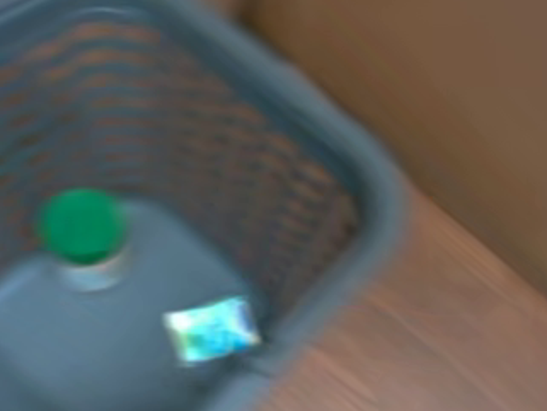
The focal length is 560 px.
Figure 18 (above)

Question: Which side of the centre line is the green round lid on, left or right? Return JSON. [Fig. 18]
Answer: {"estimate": "left"}

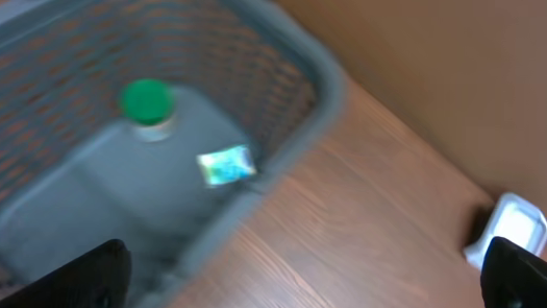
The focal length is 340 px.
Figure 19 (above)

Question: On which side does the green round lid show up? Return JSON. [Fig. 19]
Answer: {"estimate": "left"}

